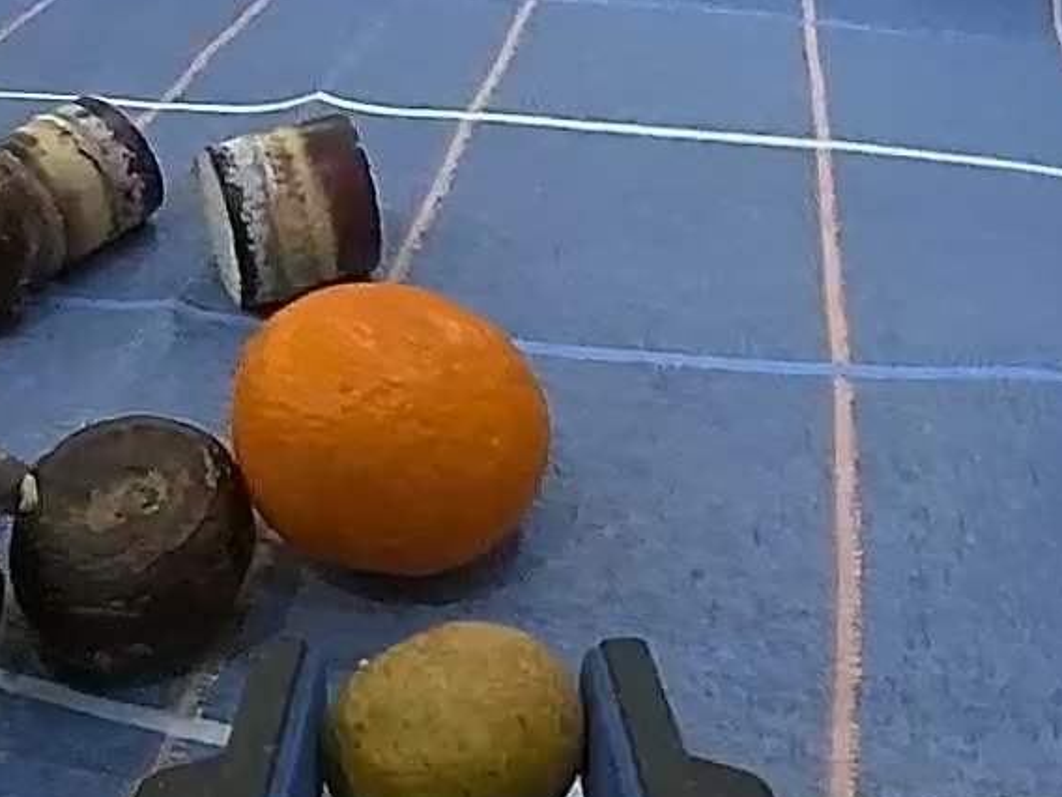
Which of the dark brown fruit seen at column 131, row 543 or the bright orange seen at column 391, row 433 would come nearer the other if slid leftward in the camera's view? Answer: the bright orange
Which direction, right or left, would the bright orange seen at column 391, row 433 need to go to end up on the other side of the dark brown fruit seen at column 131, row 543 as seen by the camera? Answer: left
